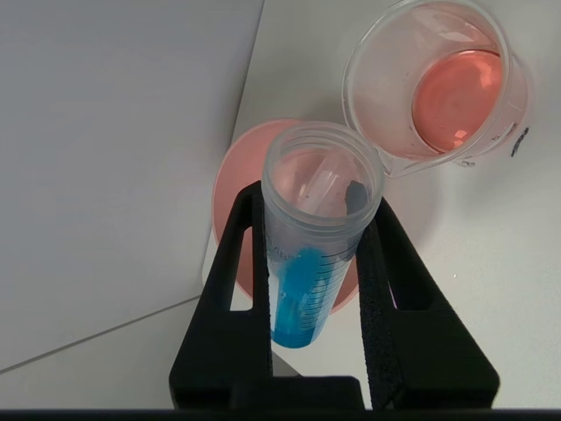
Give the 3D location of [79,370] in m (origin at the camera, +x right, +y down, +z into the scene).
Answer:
(-0.202, 0.161, 0.375)

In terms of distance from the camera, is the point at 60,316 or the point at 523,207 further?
the point at 60,316

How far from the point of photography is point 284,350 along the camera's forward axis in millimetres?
408

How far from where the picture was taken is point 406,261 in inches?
3.63

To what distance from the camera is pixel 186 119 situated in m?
0.349

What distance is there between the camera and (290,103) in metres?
0.354

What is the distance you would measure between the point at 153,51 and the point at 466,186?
26.0 centimetres

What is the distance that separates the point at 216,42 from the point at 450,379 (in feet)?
1.109

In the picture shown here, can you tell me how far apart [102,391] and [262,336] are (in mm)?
433

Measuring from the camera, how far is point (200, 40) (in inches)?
12.75

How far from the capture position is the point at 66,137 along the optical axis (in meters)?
0.270

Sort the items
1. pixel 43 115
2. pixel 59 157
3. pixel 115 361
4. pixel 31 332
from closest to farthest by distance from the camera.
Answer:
pixel 43 115 → pixel 59 157 → pixel 31 332 → pixel 115 361

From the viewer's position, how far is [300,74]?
34.4cm

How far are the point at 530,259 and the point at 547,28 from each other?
14.8 centimetres

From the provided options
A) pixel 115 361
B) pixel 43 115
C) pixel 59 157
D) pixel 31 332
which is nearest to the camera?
pixel 43 115

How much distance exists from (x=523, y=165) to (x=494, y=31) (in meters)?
0.124

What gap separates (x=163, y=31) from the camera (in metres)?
0.294

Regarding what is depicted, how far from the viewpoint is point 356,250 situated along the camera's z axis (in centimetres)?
11.5

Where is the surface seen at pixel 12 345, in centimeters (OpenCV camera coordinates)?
(-22.2, 11.1, 30.7)

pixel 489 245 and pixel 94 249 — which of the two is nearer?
pixel 489 245

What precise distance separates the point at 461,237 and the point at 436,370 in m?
0.240

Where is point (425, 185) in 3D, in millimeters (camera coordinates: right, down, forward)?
(112, -20, 294)

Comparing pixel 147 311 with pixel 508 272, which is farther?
pixel 147 311
